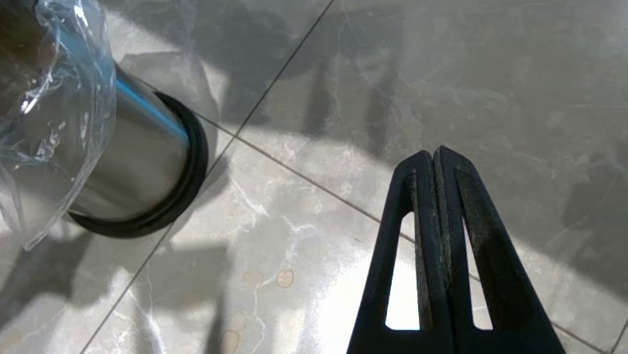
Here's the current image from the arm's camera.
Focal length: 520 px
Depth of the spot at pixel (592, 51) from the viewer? 69.1 centimeters
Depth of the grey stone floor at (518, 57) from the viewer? 71.6 centimeters
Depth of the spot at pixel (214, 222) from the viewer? 75.4 centimeters
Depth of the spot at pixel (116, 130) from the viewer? 61.9 centimeters
